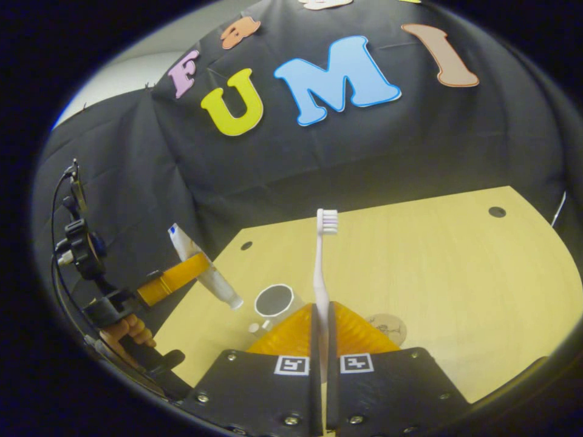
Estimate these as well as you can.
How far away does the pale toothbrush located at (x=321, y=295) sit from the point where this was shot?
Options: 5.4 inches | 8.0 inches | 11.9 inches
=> 5.4 inches
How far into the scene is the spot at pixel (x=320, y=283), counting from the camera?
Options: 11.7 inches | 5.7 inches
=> 5.7 inches
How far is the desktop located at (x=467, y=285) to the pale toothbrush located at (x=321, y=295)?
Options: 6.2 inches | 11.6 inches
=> 11.6 inches
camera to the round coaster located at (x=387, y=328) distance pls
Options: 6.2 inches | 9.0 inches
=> 9.0 inches
